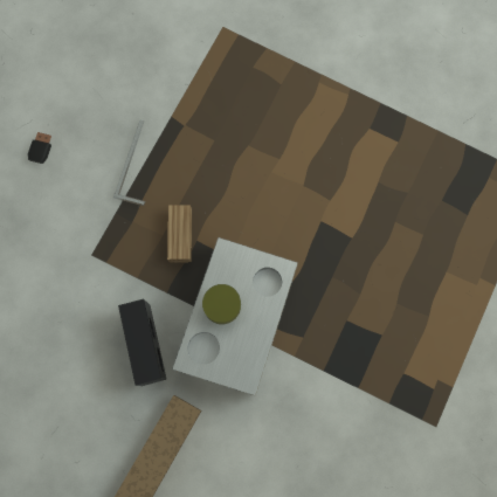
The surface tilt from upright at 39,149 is 89 degrees.
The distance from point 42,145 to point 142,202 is 117 mm.
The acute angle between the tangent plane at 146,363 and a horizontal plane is 0 degrees.
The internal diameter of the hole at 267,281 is 28 mm.
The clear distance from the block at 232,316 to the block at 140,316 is 11 mm.
